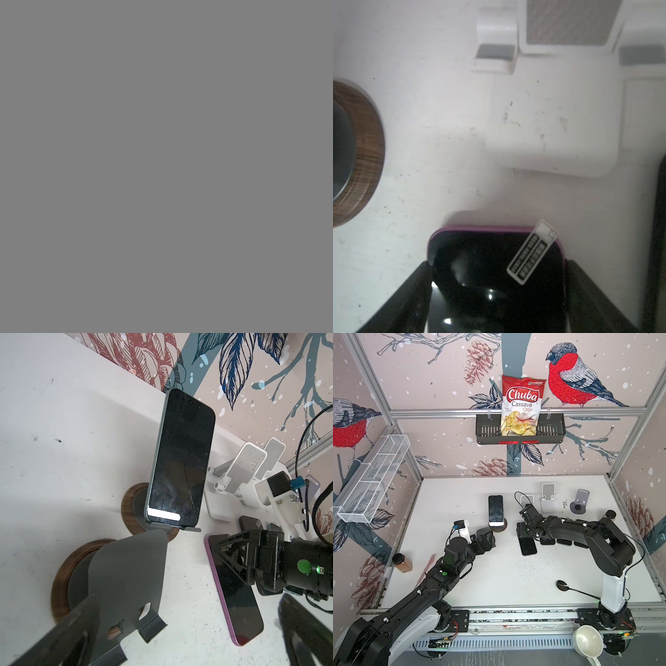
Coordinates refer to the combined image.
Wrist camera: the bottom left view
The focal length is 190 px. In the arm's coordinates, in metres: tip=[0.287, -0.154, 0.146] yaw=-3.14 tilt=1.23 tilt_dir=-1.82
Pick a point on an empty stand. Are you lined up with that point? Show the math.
Empty stand: at (125, 572)
Where the gripper would land if lowered vertically: (118, 626)
Offset right in the picture ≈ -0.015 m (measured in the arm's xy plane; from this camera angle, the point appears right of the landing spot)
Offset up in the picture ≈ 0.029 m
Picture right, in the arm's axes = (cos(yaw), sin(yaw)) = (cos(-3.14), sin(-3.14)) = (-1.000, -0.002)
Picture up, in the arm's axes = (-sin(yaw), cos(yaw)) = (0.002, -1.000)
Move = offset right · picture right + offset up · picture up = -0.015 · (-1.000, -0.002) + 0.029 · (0.002, -1.000) = (0.015, -0.029) m
Target = tip + move = (0.287, -0.154) + (0.015, -0.029) = (0.302, -0.183) m
Length of the move = √(0.015² + (-0.029)²) = 0.033 m
Lined up (within 0.02 m)? 0.033 ≥ 0.02, so no
